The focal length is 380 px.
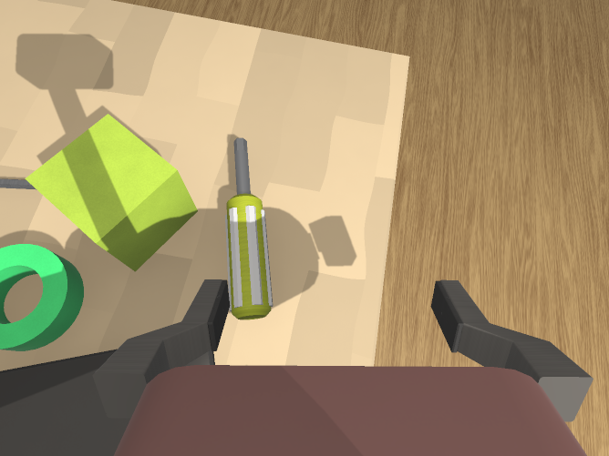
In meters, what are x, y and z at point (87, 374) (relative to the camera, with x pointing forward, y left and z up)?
(0.205, 0.116, -0.079)

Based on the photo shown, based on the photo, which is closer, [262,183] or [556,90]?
[262,183]

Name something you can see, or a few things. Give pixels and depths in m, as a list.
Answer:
- screwdriver (247,246): 0.221 m
- phone (46,420): 0.196 m
- block (117,191): 0.195 m

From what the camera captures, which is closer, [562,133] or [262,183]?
[262,183]

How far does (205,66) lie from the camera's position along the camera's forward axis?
0.295m

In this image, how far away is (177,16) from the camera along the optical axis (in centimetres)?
31.1

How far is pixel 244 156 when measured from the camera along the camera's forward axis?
25.0 cm

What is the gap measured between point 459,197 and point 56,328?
1093 mm

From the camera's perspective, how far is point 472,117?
4.024 ft

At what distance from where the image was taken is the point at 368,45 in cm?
131.2

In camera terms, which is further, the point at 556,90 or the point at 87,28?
the point at 556,90

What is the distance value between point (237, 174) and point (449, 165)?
1040 mm

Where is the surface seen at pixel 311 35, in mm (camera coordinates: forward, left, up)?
(1312, -23, 654)

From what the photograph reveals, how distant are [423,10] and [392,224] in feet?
2.788

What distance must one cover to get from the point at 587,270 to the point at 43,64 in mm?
1267

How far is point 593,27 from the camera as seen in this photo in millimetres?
1405

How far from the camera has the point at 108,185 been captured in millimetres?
196

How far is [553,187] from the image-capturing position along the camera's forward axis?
1151mm
